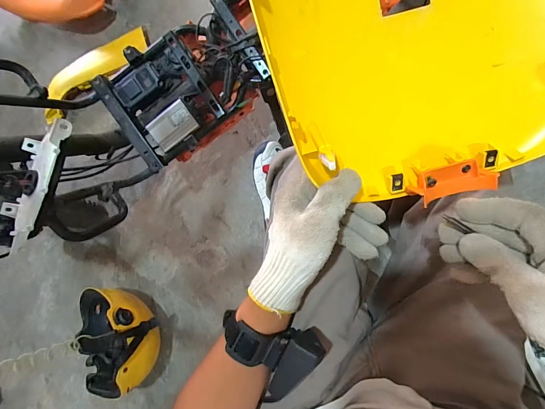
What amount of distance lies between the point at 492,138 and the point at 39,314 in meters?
1.147

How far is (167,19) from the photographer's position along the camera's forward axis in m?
0.972

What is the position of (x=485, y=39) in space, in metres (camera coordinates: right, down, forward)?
(0.210, -0.162, 0.312)

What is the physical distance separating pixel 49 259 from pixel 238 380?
84.2 centimetres

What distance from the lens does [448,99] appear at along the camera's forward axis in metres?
0.330

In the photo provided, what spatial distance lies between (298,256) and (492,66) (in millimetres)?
270

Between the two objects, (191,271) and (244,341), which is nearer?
(244,341)

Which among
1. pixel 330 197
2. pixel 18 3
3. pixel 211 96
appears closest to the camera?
pixel 330 197

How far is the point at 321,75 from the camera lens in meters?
0.305

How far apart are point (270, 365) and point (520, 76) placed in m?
0.376

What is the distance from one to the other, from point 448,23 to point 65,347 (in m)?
1.090

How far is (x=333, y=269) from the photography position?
1.123 feet

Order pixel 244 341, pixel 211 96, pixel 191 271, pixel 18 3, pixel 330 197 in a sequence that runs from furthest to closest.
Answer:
pixel 18 3 → pixel 191 271 → pixel 211 96 → pixel 244 341 → pixel 330 197

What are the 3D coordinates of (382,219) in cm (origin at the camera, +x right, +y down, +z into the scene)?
(10.8, 1.5, 31.1)

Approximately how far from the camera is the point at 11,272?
924mm

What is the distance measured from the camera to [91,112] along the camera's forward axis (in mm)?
929

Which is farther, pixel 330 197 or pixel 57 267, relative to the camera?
pixel 57 267

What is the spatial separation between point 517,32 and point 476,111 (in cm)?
7.7

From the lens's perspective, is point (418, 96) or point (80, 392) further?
point (80, 392)

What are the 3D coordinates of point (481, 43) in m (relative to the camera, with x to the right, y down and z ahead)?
(0.206, -0.159, 0.313)

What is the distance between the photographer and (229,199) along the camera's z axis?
86.9cm

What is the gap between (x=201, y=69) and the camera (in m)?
0.650

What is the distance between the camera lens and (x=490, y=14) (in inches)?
12.08
